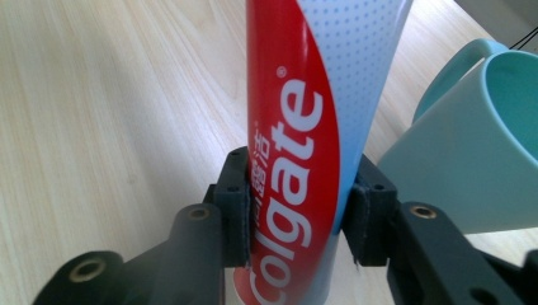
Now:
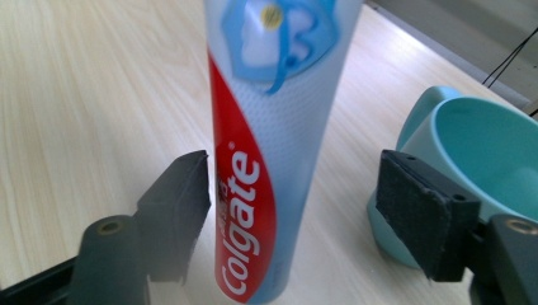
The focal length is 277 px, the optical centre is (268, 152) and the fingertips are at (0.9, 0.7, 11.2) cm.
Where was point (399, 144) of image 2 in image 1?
[419, 110]
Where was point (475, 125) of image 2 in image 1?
[517, 89]
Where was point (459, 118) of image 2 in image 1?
[503, 79]
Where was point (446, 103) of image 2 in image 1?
[496, 57]
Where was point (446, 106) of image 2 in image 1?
[495, 60]
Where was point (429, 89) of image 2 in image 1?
[470, 43]
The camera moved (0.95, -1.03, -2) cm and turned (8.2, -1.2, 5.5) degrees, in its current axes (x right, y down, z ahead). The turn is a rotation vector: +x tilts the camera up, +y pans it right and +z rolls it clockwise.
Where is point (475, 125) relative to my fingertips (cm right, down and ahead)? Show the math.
In image 1: (517, 89)
Lens distortion: small
Without the rotation = (517, 89) rotated by (-8.2, 1.2, -5.5) degrees = (515, 105)
Shift in x = 515 - 475 = 40 px
Pixels from centre = 515 - 268 = 247 px
Depth = (focal length × move right - pixels from centre × move ahead) / shift = (277 × 0.95 - 247 × (-2)) / 40 = (263.15 - (-494)) / 40 = 757.15 / 40 = 18.9 cm
Right of the camera ≈ 14.3 cm
Down from the camera ≈ -1.9 cm
From the fingertips = (right, down, depth) - fingertips = (14.3, -1.9, 18.9) - (0.9, 0.7, 11.2) = (13.4, -2.6, 7.7) cm
Is that point where the fingertips would close? no
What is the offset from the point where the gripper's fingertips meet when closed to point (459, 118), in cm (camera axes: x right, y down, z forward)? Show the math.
In image 1: (503, 79)
Lens distortion: small
Without the rotation = (503, 79) rotated by (-8.2, 1.2, -5.5) degrees = (499, 97)
Shift in x = 499 - 459 = 40 px
Pixels from centre = 499 - 268 = 231 px
Depth = (focal length × move right - pixels from centre × move ahead) / shift = (277 × 0.95 - 231 × (-2)) / 40 = (263.15 - (-462)) / 40 = 725.15 / 40 = 18.1 cm
Right of the camera ≈ 12.7 cm
Down from the camera ≈ -2.2 cm
From the fingertips = (right, down, depth) - fingertips = (12.7, -2.2, 18.1) - (0.9, 0.7, 11.2) = (11.8, -2.9, 6.9) cm
Is that point where the fingertips would close? no
